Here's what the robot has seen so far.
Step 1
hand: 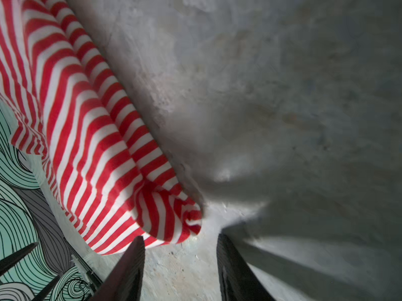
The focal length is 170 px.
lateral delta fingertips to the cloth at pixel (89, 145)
4.8 centimetres left.
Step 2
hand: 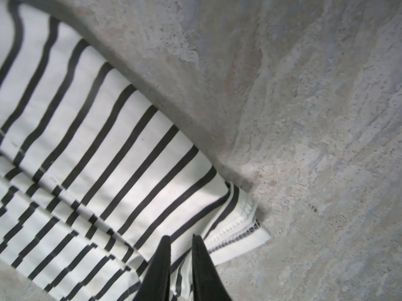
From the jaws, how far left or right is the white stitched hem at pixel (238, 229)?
4.5 centimetres right.
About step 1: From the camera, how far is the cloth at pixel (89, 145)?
About 9.2 centimetres.
